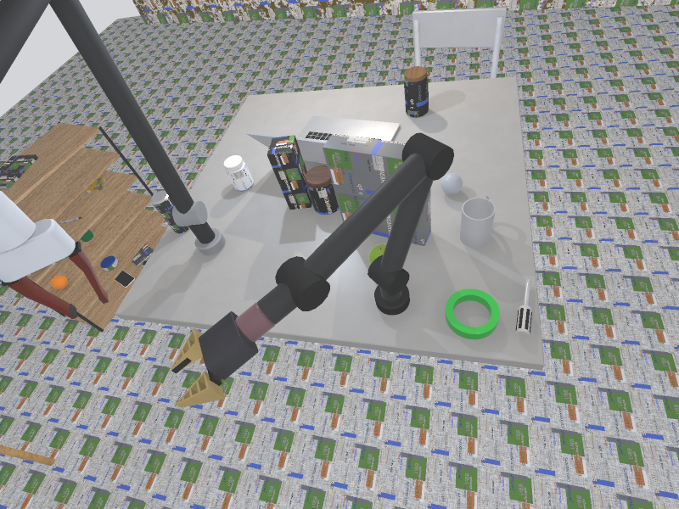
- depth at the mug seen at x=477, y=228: 0.9 m
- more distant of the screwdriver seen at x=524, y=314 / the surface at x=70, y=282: the surface at x=70, y=282
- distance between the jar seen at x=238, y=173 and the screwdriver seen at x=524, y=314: 0.9 m
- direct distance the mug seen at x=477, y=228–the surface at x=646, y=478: 1.2 m
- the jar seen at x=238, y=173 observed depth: 1.2 m
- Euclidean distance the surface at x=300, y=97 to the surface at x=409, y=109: 0.5 m
